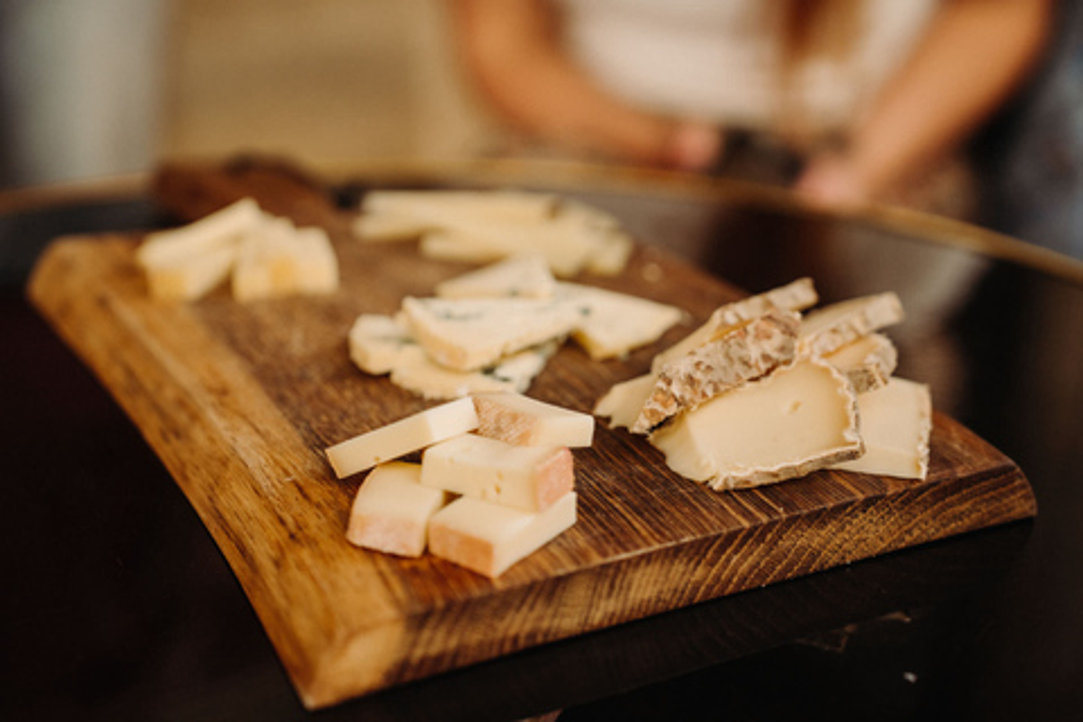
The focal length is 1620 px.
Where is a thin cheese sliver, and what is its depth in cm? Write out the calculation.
Location: (402, 436)
Edge pixels: (332, 463), (474, 411)
Apparent size = sqrt((474 - 332)**2 + (463 - 411)**2) = 151 px
True size ~ 4.6 cm
Depth = focal length * true size / apparent size = 1620 * 4.6 / 151 = 49.4 cm
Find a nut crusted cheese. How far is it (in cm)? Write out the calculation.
Location: (765, 429)
Edge pixels: (666, 456), (856, 404)
Apparent size = sqrt((856 - 666)**2 + (456 - 404)**2) = 197 px
True size ~ 6.2 cm
Depth = focal length * true size / apparent size = 1620 * 6.2 / 197 = 51.0 cm
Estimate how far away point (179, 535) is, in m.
0.503
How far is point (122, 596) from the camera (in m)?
0.472
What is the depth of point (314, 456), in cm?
52.7
